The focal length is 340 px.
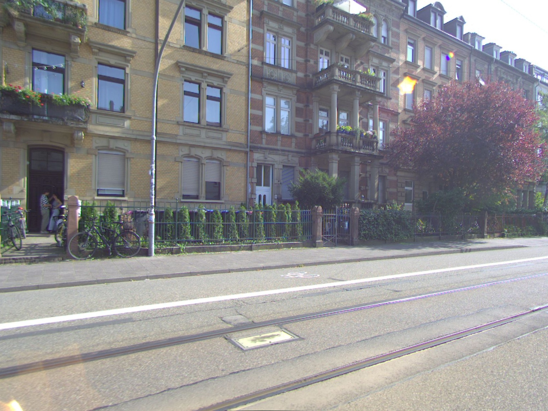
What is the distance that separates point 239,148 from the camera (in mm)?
17950

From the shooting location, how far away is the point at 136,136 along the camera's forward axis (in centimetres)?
1530

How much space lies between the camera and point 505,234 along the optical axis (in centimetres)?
2108

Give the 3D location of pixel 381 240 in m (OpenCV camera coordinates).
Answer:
(4.85, 1.52, 15.36)

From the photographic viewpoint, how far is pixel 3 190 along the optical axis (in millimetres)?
12764

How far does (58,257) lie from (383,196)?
69.1ft

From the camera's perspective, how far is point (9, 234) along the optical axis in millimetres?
9423

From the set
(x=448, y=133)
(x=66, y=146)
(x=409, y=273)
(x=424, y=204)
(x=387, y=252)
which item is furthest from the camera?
(x=448, y=133)

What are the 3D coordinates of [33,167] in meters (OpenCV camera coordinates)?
(-12.39, -1.85, 17.09)

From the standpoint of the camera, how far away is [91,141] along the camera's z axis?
47.2ft

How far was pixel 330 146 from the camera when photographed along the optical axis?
18.8 m

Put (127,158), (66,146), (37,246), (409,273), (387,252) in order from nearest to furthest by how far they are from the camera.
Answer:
(409,273) < (37,246) < (387,252) < (66,146) < (127,158)

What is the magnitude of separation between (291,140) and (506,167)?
11.1 m

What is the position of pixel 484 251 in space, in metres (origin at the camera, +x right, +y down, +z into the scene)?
(8.12, 1.70, 13.20)

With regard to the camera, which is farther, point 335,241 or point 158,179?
point 158,179

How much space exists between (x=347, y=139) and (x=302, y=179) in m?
5.00

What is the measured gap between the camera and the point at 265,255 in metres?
10.3

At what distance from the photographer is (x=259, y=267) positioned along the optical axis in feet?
29.4

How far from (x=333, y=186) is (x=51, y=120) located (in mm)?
12205

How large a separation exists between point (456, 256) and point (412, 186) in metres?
16.0

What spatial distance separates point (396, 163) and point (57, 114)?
1742 centimetres

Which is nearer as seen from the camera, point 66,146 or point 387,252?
point 387,252

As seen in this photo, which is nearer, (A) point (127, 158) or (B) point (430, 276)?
(B) point (430, 276)
